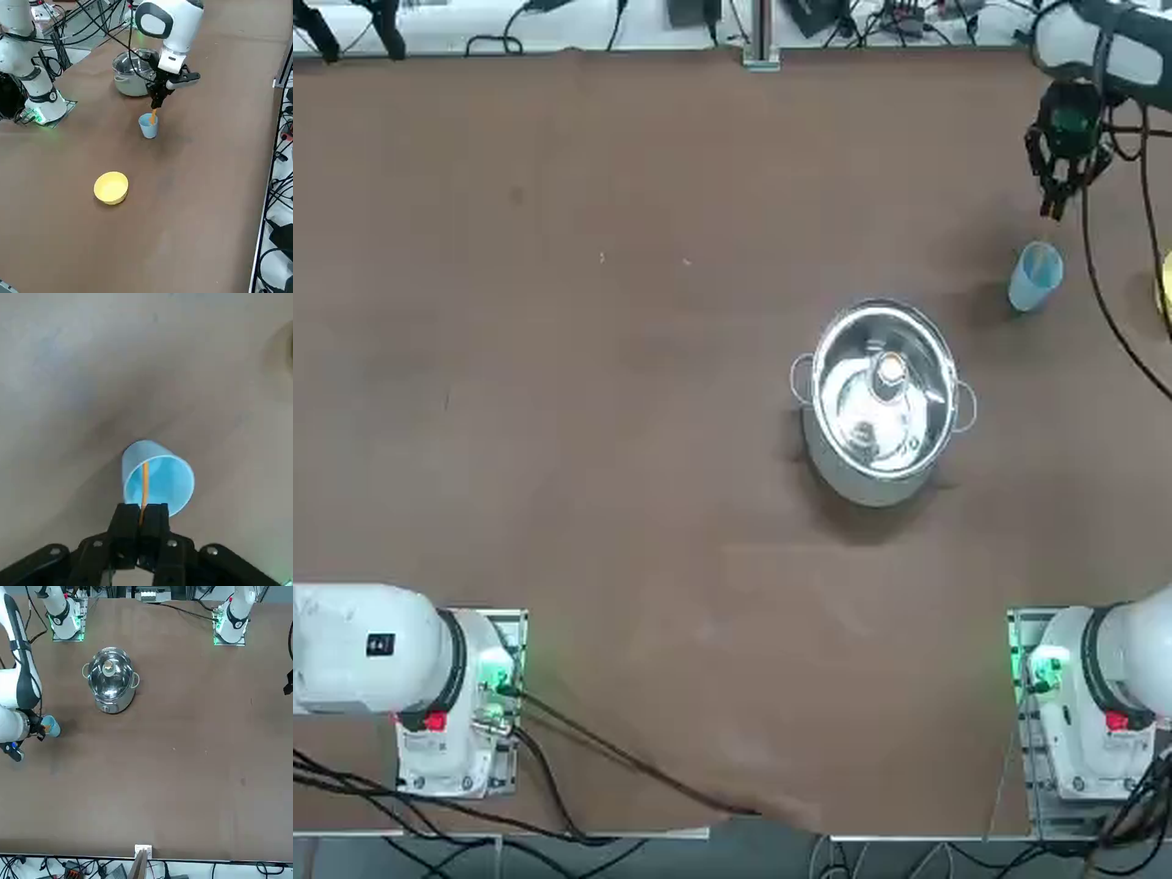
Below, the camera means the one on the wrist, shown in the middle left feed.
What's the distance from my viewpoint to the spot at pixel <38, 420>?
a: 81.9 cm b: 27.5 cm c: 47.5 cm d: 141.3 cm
b
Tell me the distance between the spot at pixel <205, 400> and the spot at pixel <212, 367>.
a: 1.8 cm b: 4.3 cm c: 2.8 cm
b
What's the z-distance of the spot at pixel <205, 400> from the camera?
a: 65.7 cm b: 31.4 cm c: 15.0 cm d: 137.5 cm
b
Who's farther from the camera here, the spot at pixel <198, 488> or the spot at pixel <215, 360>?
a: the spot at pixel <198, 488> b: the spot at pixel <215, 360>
a
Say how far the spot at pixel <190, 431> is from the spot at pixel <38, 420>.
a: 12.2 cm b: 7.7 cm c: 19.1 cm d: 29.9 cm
c
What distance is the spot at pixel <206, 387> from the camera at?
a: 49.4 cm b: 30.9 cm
b
